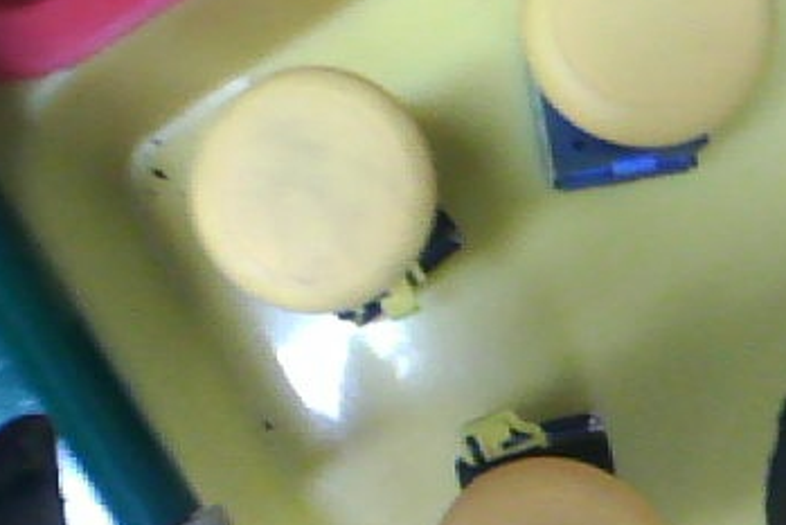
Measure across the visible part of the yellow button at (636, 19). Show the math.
Physical span ≈ 3.6 cm
Opposite edges: (523, 19), (769, 19)
Apparent span = 769 - 523 = 246 px
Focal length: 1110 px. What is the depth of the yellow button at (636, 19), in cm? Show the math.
Depth = focal length * physical span / apparent span = 1110 * 3.6 / 246 = 16.2 cm
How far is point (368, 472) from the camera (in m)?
0.239
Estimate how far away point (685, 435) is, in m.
0.233
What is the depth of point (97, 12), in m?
0.222
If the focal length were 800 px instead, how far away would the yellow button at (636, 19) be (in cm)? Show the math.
Depth = focal length * physical span / apparent span = 800 * 3.6 / 246 = 11.7 cm
